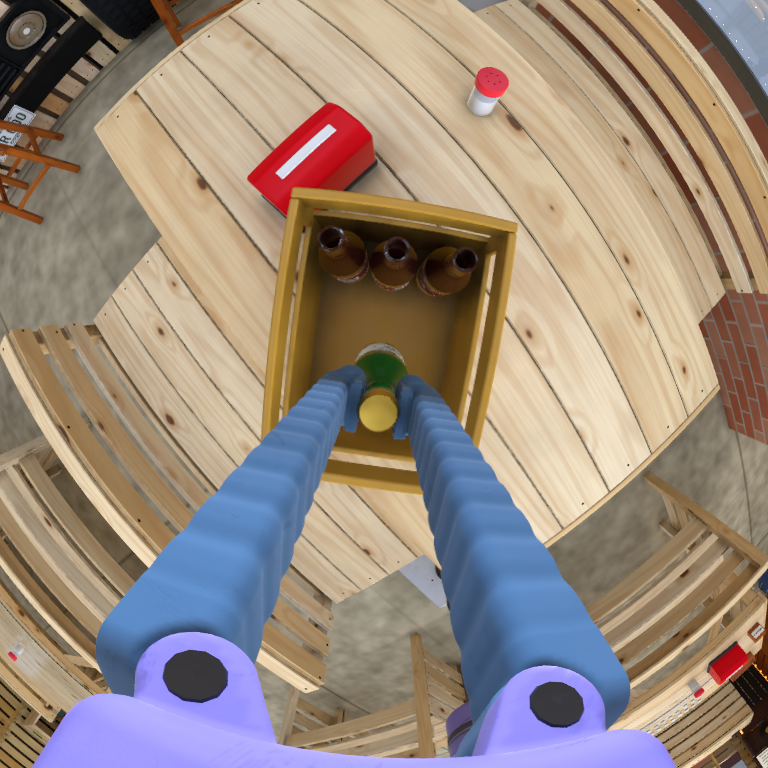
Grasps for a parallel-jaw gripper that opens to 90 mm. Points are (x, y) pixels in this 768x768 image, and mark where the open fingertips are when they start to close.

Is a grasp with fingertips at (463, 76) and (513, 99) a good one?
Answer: Yes

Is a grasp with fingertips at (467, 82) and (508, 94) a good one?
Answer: Yes

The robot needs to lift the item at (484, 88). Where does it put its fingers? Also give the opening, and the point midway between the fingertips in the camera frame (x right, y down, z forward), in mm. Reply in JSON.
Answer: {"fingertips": [[467, 79], [508, 98]], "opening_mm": 72, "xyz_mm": [167, -474, 456]}

